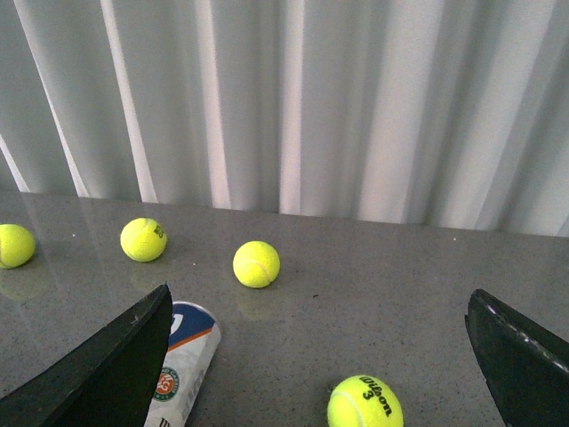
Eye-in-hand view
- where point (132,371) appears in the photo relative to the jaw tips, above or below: below
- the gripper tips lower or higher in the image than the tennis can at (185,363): higher
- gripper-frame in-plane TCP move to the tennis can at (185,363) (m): left: 0.103, then down: 0.218
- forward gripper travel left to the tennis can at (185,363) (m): 0.144
